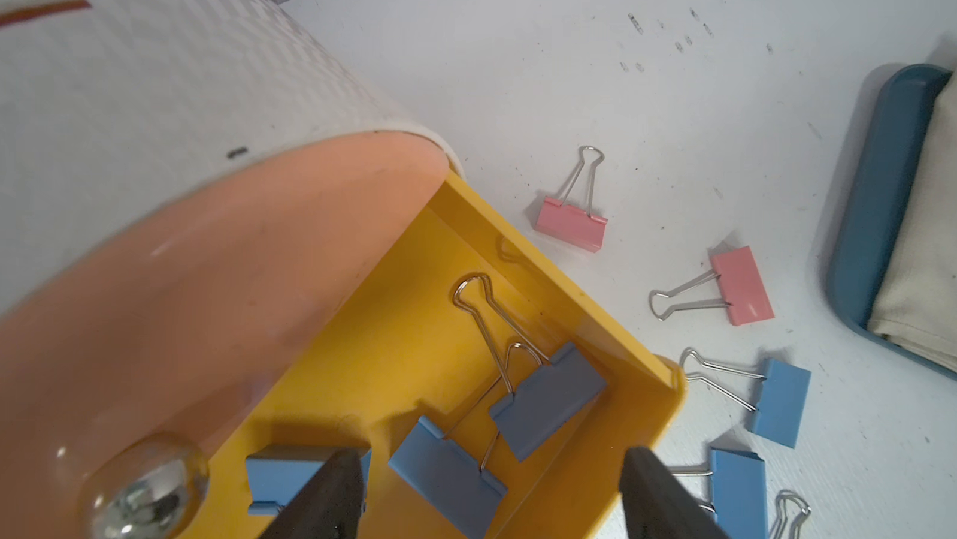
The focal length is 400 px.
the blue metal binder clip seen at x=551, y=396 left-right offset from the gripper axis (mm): 36 to the right
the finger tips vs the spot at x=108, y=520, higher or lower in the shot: higher
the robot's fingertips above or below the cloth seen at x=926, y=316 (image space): below
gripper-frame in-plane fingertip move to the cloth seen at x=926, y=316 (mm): 317 to the right and 87 down
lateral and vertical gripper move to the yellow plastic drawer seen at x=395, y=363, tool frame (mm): 38 to the left and 59 down
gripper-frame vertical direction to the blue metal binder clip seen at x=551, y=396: down
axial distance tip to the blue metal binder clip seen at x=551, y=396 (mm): 72
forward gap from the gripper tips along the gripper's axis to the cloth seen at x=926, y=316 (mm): 163
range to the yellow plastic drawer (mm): 202
